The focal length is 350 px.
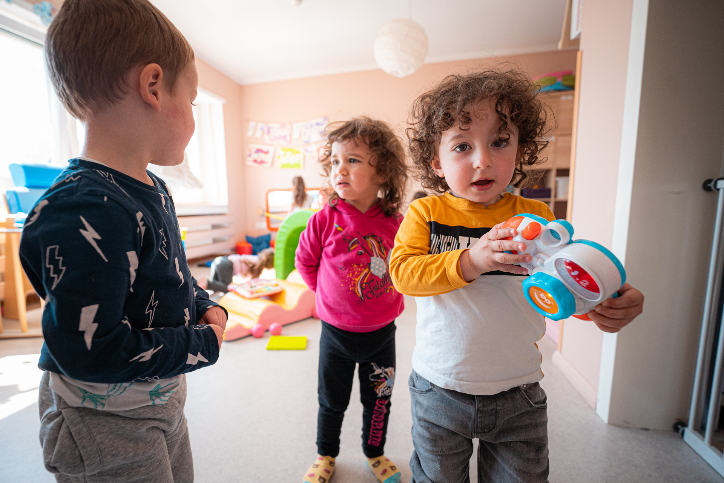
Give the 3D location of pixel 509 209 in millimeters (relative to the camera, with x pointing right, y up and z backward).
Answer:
(290, 63, -697)

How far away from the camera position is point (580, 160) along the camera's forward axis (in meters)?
1.50

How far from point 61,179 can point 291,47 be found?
13.2 ft

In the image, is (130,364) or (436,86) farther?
(436,86)

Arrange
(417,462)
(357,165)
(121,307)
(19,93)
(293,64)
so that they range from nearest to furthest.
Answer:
(121,307), (417,462), (357,165), (19,93), (293,64)

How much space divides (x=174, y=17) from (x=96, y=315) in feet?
12.6

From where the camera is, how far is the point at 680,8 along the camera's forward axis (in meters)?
1.04

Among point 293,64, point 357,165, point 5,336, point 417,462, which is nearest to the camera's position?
point 417,462

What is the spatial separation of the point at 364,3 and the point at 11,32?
2.52 m

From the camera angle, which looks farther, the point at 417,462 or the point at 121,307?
the point at 417,462

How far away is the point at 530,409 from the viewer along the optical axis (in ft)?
2.13

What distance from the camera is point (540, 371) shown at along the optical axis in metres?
0.70

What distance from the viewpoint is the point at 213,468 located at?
1.09 meters

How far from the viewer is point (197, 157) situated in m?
4.53

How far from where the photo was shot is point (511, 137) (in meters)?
0.66

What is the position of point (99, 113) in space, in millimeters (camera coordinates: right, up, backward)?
(-391, 190, -527)

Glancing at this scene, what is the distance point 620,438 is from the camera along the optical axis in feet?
3.93

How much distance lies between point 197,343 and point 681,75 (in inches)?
57.8

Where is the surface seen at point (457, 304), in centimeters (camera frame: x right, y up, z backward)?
(18, -12, -67)

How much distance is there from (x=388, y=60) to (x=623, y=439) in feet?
8.24

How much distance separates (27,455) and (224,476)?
25.9 inches

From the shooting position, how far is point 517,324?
0.66 metres

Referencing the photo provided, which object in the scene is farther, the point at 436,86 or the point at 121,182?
the point at 436,86
